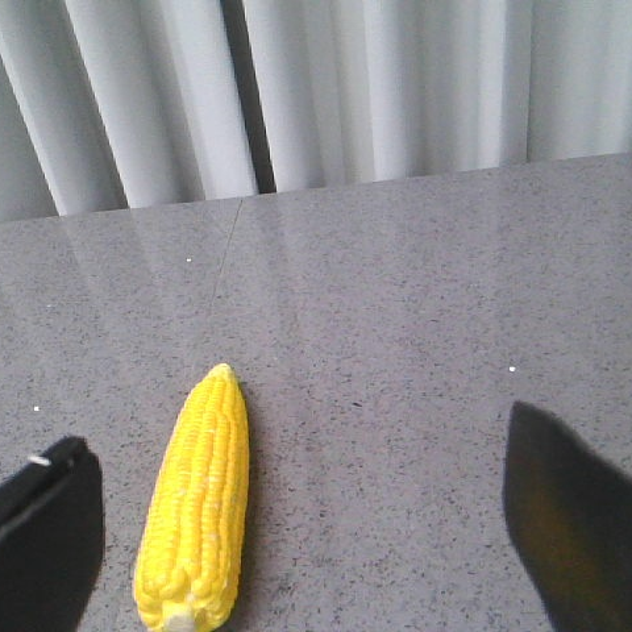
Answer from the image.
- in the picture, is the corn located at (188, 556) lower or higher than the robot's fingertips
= lower
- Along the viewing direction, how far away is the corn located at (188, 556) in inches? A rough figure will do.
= 11
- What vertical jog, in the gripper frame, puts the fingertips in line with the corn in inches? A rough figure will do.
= 5 down
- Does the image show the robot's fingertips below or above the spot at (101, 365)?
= below
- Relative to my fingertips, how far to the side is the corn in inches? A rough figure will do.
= 2 to the left
